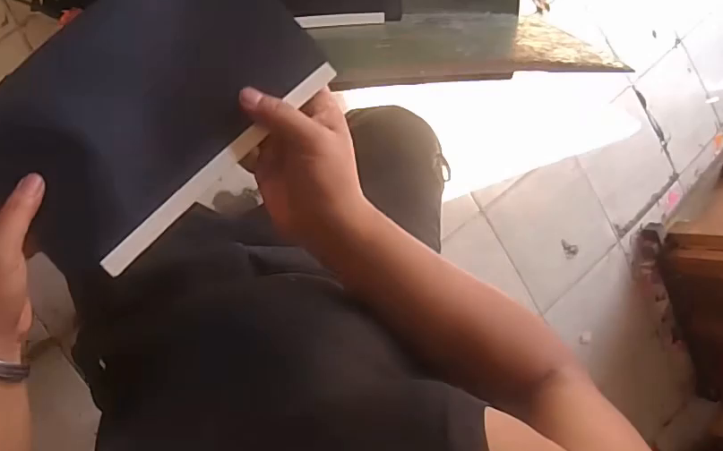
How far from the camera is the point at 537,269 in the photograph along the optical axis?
119.7 centimetres

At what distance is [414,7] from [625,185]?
32.76 inches

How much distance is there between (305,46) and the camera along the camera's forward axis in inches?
15.40

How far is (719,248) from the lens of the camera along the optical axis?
3.459ft

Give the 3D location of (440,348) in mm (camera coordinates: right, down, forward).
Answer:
(57, 87, 387)

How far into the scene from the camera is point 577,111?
1199 mm

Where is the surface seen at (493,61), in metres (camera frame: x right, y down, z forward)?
(0.149, -0.180, 0.584)

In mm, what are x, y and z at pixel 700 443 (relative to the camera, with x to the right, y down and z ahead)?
(1002, 616, 1298)

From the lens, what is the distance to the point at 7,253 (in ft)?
0.990

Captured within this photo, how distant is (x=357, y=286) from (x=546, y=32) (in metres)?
0.491

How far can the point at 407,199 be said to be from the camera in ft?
2.032

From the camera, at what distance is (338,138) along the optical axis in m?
0.385

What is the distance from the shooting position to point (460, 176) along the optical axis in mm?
1143

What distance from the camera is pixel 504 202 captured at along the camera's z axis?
117.7cm
